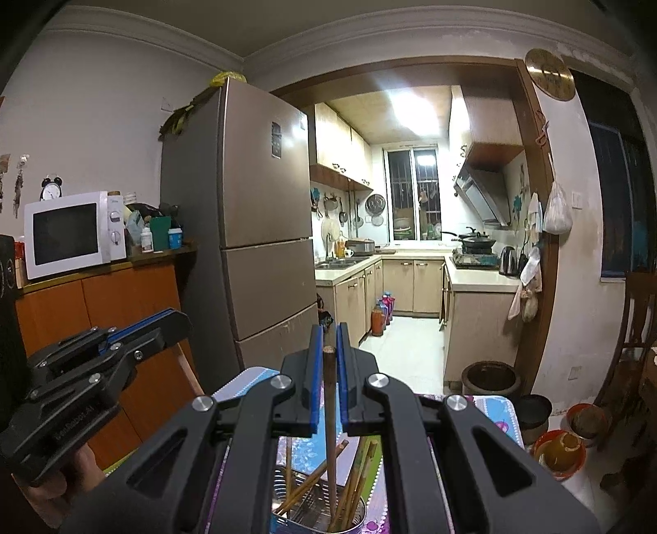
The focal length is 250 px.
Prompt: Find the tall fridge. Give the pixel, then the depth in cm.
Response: (263, 214), 96.6 centimetres

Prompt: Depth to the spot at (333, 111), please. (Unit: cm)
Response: 204.7

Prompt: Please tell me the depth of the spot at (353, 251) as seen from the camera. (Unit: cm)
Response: 300.7

